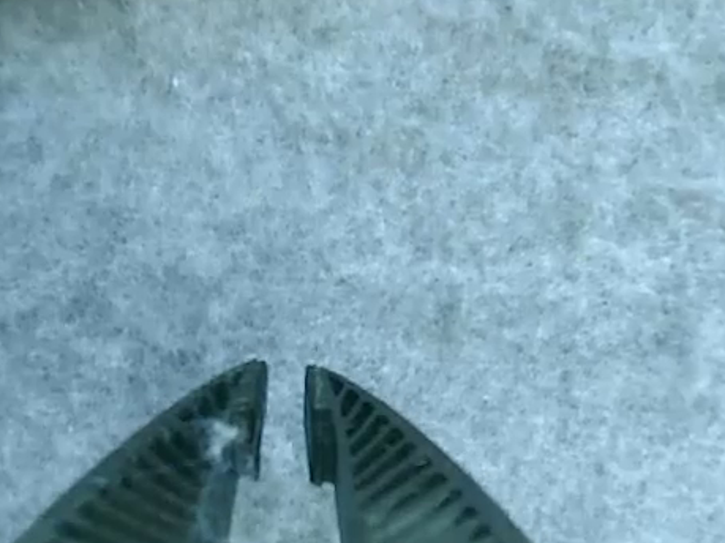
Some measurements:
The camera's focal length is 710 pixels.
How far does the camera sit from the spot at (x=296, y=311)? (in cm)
13.6cm
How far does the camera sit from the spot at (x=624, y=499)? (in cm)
14.0cm
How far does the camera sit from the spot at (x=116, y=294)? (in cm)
13.3cm
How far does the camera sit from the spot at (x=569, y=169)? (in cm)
14.6cm
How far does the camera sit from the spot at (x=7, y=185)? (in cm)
13.3cm
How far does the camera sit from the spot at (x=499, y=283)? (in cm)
14.2cm
